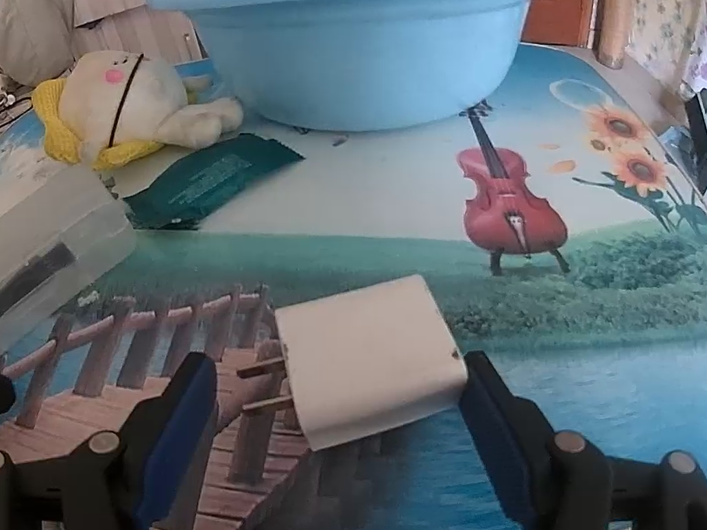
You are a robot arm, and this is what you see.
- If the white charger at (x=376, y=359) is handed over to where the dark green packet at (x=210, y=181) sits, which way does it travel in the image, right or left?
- Left.
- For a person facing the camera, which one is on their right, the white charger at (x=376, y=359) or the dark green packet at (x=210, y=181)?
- The dark green packet.
